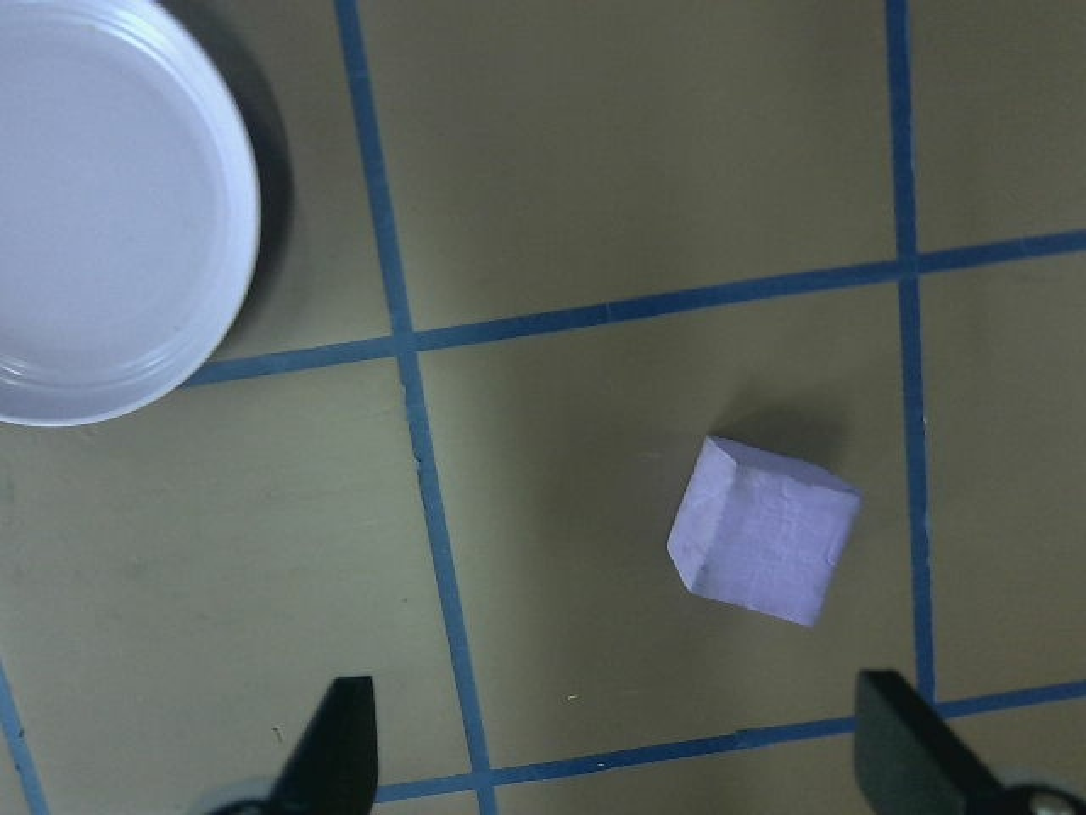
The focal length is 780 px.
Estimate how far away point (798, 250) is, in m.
0.36
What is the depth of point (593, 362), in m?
0.37
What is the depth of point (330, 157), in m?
0.35
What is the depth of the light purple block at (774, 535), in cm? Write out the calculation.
True size ≈ 7.6 cm
Edge pixels: (681, 505), (839, 557)
Size in the image = sqrt((839 - 681)^2 + (557 - 505)^2) = 166 px
Depth = focal length * true size / size in the image = 780 * 7.6 / 166 = 35.7 cm
